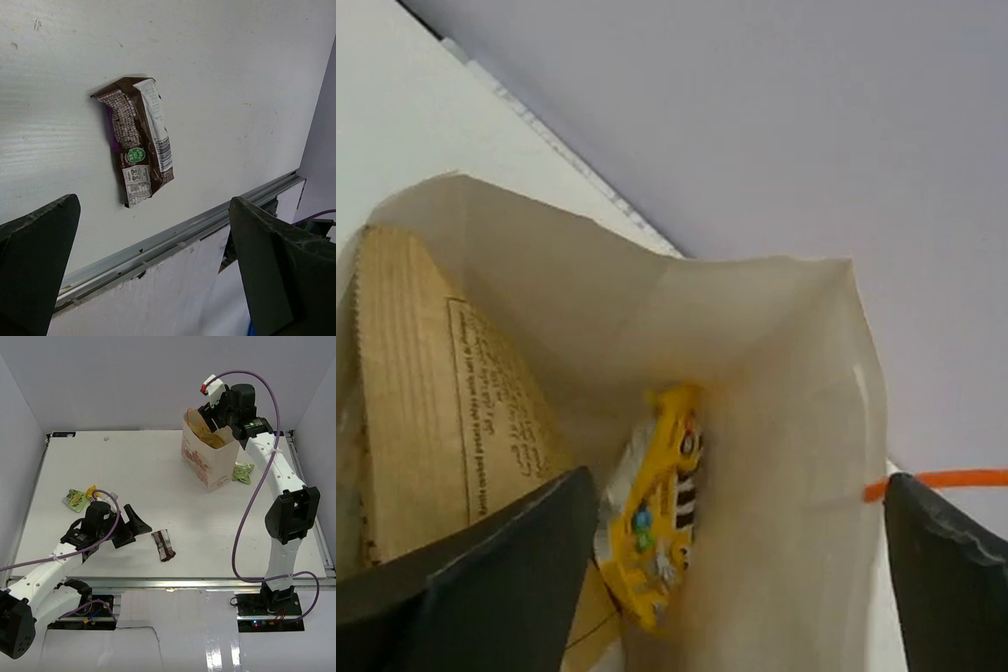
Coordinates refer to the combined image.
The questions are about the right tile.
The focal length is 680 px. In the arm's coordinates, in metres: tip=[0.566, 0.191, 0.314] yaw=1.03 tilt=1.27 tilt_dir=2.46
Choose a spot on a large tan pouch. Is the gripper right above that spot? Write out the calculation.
Large tan pouch: pixel (428, 417)
Where the gripper would land: (545, 591)
Offset right in the image ≈ -0.064 m
Offset up in the image ≈ 0.017 m
Image right, in the arm's axes = (cos(yaw), sin(yaw)) = (cos(1.03), sin(1.03)) = (0.515, 0.857)
Image up, in the arm's axes = (-sin(yaw), cos(yaw)) = (-0.857, 0.515)
Move = offset right · image right + offset up · image up = -0.064 · (0.515, 0.857) + 0.017 · (-0.857, 0.515) = (-0.048, -0.046) m
Goal = tip + move = (0.566, 0.191) + (-0.048, -0.046) = (0.518, 0.145) m
Distance to move = √((-0.048)² + (-0.046)²) = 0.066 m
Lined up (within 0.02 m)? 0.066 ≥ 0.02, so no
